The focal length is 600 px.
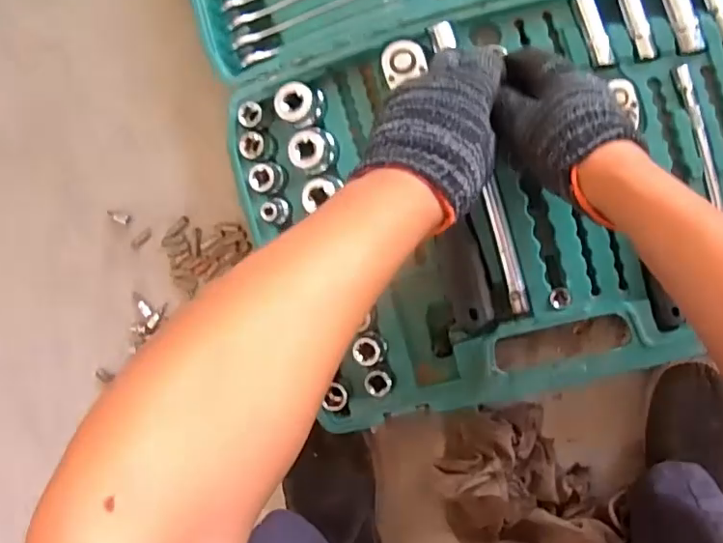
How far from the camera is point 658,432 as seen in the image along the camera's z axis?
453 millimetres

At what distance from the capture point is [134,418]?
0.645 feet

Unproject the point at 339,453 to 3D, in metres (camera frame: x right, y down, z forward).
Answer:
(-0.023, 0.174, 0.552)

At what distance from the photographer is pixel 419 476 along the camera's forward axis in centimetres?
58.1

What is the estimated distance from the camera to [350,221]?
31.1 centimetres

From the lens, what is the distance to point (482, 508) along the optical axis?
0.535 meters

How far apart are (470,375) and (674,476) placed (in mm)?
188

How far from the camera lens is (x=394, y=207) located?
1.059 feet

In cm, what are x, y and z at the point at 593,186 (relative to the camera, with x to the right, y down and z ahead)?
(13.2, -5.3, 32.4)

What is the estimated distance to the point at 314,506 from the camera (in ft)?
1.818

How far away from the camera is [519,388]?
47.2 cm

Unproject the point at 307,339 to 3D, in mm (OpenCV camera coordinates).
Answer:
(-24, 30, 264)

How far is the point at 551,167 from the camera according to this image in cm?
33.8
